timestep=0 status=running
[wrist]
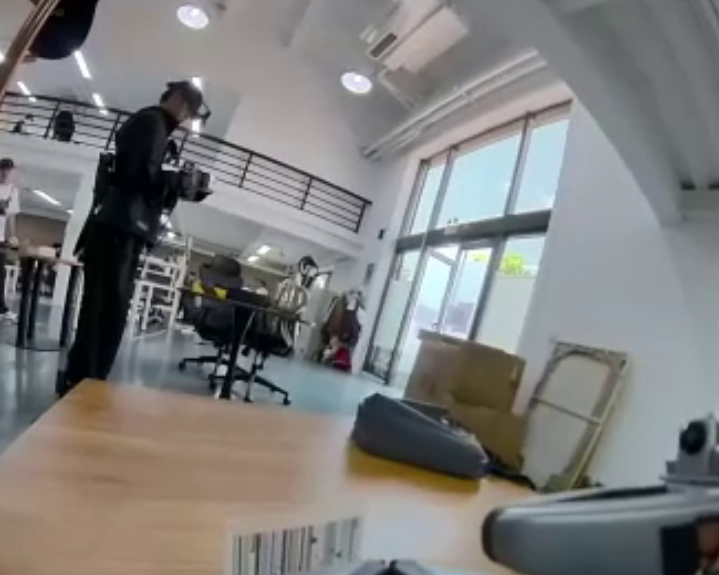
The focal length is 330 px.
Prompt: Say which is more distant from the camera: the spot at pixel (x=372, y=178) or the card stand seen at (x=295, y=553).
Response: the spot at pixel (x=372, y=178)

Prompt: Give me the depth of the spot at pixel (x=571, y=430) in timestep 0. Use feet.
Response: ~7.0 ft

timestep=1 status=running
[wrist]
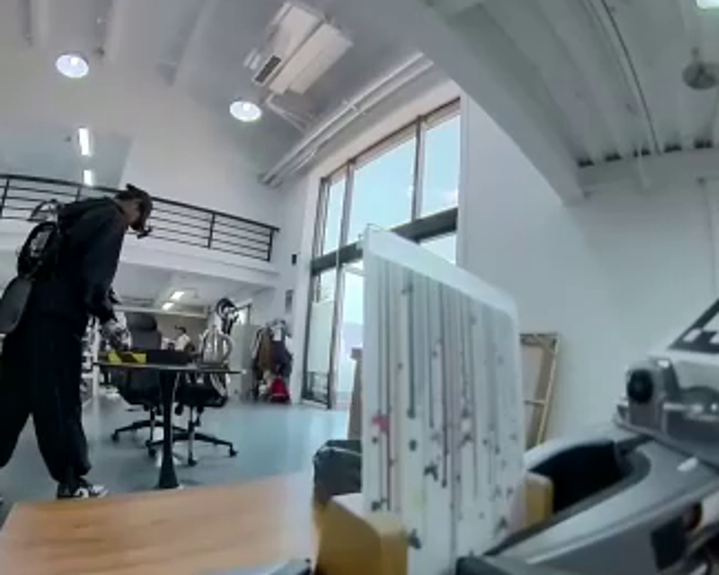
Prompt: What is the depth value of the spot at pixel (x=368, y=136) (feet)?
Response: ~17.3 ft

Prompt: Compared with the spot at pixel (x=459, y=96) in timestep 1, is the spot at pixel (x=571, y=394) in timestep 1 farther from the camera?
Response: no

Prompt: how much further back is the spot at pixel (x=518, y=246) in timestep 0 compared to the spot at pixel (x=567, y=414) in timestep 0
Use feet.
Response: ~5.5 ft

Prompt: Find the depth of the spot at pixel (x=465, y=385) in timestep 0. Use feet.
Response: ~8.1 ft

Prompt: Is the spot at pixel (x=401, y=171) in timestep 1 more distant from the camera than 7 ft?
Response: yes

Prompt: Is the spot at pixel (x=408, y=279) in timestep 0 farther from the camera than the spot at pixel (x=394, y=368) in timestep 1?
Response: yes

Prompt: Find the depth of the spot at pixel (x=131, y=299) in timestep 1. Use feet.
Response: ~17.9 ft

